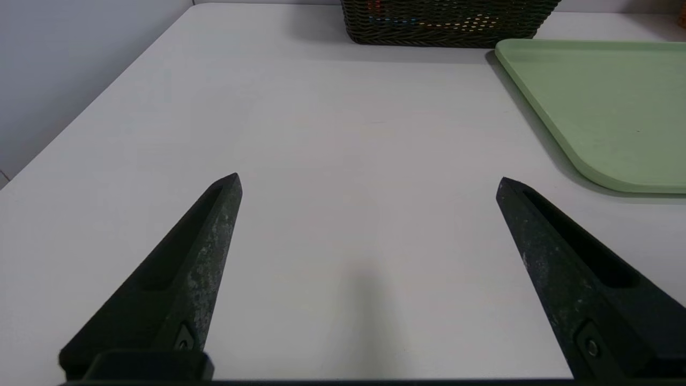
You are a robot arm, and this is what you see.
Input: What's the spatial distance between the tray at (601, 102) and the spot at pixel (618, 52)?
Output: 15cm
Input: The tray at (601, 102) vs the spot at pixel (195, 312): is the first one farther from the camera?
Output: yes
Input: What's the distance from my viewpoint to the spot at pixel (201, 312)?
Output: 8cm
Input: What's the camera depth reading for the spot at pixel (186, 316)?
Output: 8cm
